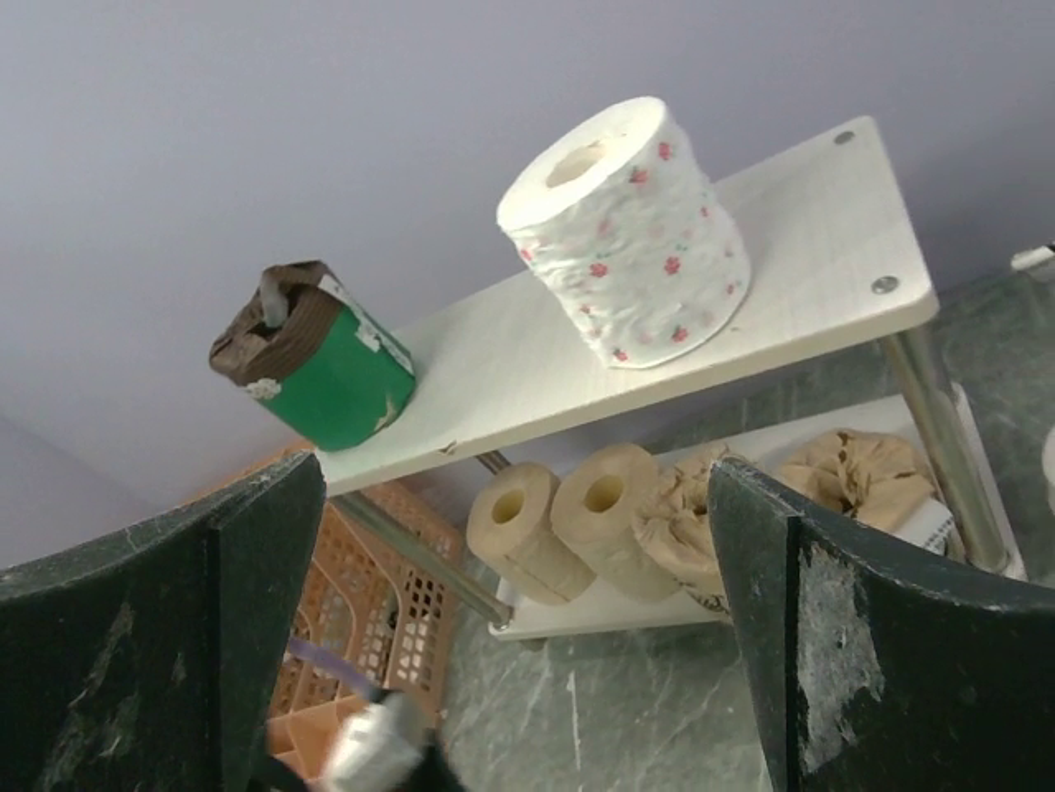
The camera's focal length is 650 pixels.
In the actual world, the green roll @ (327, 372) is how far from the white roll @ (614, 215)?
(1) 10.8in (2) 19.7in
Answer: (1)
Not the length, the width: how wide is the white roll @ (614, 215)?
(1) 2.3in (2) 4.1in
Answer: (2)
Quick check: width of the green roll @ (327, 372)?
(1) 10.1in (2) 5.8in
Answer: (2)
